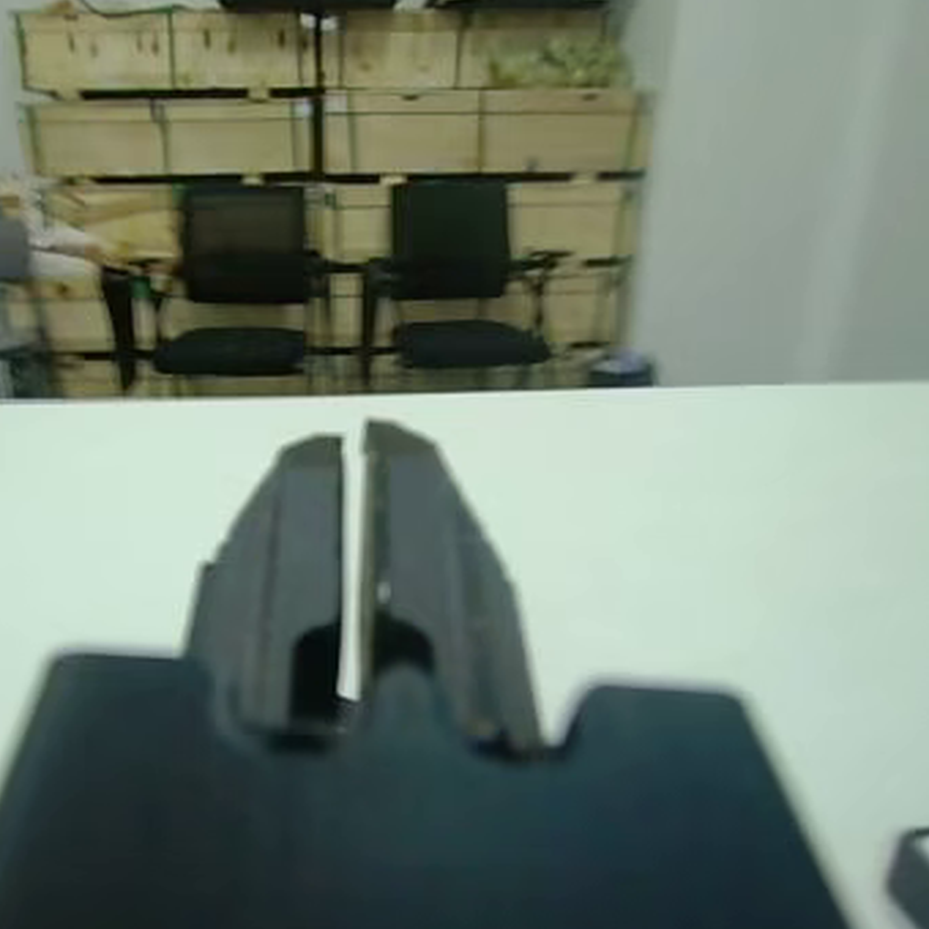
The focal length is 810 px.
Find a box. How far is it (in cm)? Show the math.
Location: (539, 132)
Edges: (484, 132), (635, 132)
Span in pixels = 635 - 484 = 151 px
Actual span ~ 49.5 cm
Distance = focal length * actual span / span in pixels = 810 * 49.5 / 151 = 265.5 cm
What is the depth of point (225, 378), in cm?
236.3
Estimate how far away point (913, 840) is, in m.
0.219
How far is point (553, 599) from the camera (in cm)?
38.0
